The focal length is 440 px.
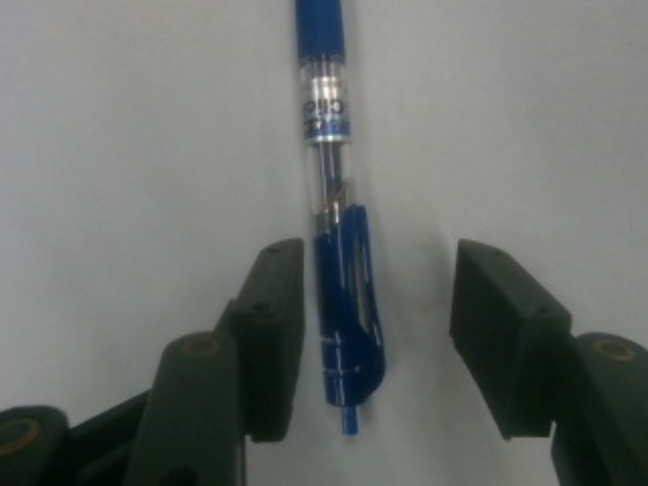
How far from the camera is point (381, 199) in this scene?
119mm

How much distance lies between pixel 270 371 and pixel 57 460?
0.097ft

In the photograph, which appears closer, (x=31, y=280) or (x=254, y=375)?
(x=254, y=375)

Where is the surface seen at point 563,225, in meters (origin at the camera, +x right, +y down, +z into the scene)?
(0.065, -0.005, 0.116)

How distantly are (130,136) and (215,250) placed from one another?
0.039 m

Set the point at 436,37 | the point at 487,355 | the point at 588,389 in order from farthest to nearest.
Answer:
1. the point at 436,37
2. the point at 487,355
3. the point at 588,389

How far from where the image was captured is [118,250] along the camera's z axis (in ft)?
0.403

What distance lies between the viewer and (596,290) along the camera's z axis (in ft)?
0.381

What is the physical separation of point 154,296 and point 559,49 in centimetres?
12.8

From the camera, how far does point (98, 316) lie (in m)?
0.124

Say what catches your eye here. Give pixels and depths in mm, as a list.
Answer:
- blue pen (337, 203): 106 mm

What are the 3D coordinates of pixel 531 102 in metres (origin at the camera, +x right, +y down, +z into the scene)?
(0.055, -0.037, 0.115)

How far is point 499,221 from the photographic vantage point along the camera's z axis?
4.61 inches

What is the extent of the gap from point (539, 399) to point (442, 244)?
0.180 feet

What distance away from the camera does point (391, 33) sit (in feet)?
0.381

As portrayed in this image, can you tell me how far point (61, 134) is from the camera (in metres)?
0.123

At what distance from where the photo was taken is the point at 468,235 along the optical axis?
0.387ft

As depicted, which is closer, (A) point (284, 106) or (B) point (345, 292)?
(B) point (345, 292)
